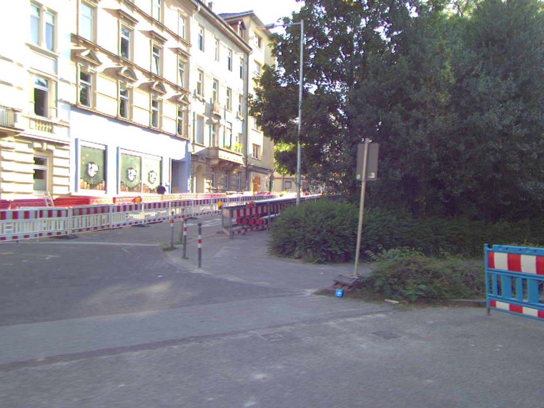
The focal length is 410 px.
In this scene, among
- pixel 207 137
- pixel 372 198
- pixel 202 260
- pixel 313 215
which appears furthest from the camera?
pixel 207 137

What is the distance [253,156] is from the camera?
4503cm

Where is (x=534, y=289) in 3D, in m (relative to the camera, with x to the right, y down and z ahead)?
(5.33, 1.68, 8.77)

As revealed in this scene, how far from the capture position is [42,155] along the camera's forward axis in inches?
799

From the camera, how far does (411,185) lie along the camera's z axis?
14.8m

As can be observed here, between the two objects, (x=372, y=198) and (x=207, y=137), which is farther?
(x=207, y=137)

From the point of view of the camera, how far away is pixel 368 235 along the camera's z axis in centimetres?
1172

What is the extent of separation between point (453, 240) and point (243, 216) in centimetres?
788

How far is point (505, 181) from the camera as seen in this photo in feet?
50.7

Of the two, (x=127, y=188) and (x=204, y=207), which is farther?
(x=127, y=188)

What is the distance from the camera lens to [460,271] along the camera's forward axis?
859 cm

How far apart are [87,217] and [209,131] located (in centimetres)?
2172

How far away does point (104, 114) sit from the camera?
24.0 m

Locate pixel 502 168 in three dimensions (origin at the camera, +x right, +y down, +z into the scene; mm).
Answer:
(8196, -1204, 15329)

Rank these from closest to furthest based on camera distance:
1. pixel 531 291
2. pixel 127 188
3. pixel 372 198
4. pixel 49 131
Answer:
1. pixel 531 291
2. pixel 372 198
3. pixel 49 131
4. pixel 127 188

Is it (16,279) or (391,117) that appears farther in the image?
(391,117)

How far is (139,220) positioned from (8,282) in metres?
11.6

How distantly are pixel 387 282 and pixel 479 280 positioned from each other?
6.65ft

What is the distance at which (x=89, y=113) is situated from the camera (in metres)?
22.9

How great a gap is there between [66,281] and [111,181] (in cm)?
1847

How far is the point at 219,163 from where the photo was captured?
3731cm

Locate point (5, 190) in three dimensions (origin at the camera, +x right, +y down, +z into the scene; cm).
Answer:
(-1216, -60, 1791)

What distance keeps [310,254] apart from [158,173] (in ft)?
67.3
